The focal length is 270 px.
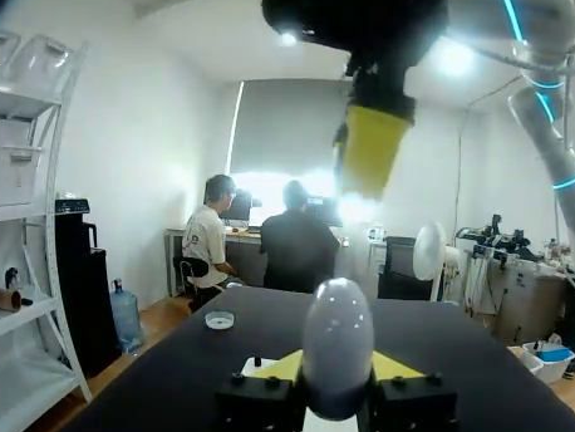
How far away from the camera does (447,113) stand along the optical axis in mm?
2508

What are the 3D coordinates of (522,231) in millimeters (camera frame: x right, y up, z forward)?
(1773, -50, 1424)

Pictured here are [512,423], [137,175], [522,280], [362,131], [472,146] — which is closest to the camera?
[362,131]

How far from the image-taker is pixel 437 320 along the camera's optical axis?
1.729 ft

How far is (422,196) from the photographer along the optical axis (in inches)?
101.66

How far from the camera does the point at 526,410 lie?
16.8cm

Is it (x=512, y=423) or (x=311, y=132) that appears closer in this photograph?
(x=512, y=423)

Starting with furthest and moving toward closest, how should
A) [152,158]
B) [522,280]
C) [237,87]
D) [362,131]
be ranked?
[237,87], [152,158], [522,280], [362,131]

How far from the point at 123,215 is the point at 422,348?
85.85 inches

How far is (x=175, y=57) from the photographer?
2135 mm

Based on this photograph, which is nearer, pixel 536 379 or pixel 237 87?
pixel 536 379

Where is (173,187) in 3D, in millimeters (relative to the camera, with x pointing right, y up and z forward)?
(-1153, 310, 2496)

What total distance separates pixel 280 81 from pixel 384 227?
2.119m

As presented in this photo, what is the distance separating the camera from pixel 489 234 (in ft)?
5.713

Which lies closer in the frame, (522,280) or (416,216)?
(522,280)

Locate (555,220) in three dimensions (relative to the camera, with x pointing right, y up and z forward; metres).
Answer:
(3.374, 0.110, 2.076)

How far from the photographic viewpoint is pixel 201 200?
2993 millimetres

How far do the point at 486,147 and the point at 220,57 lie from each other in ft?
10.259

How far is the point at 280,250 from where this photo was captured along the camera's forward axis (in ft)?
5.503

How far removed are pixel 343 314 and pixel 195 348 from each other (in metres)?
0.404

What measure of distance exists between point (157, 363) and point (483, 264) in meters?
2.413

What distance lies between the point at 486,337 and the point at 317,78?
10.045 feet

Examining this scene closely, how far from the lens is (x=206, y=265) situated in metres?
1.709
